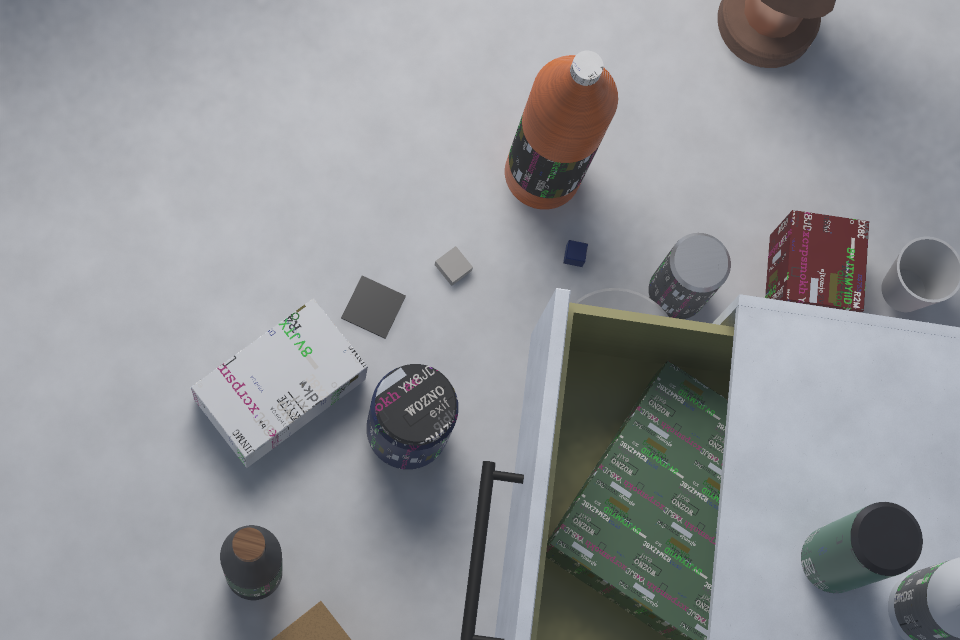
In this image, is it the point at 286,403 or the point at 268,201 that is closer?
the point at 286,403

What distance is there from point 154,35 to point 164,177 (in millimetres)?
170

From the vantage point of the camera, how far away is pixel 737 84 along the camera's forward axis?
6.614ft

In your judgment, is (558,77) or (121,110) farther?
(121,110)

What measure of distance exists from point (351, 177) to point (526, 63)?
0.247 metres

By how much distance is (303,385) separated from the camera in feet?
5.927

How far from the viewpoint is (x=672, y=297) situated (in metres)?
1.868

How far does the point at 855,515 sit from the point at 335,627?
659 mm

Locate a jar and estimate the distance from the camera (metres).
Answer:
[411,416], 1.733 metres

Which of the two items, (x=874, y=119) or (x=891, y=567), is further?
(x=874, y=119)

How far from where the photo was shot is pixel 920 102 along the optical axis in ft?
6.676

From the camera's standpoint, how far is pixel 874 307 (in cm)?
196.4

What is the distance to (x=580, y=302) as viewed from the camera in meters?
1.908

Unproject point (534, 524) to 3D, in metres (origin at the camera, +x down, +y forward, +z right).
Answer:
(0.160, 1.354, 0.043)

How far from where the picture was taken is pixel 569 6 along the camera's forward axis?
2019 mm

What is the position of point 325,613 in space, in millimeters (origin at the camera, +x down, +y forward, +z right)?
(294, 1730, -155)

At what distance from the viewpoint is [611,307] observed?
6.299 ft

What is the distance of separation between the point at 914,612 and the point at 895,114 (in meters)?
0.877

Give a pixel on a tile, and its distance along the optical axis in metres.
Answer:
(373,307), 1.899 metres
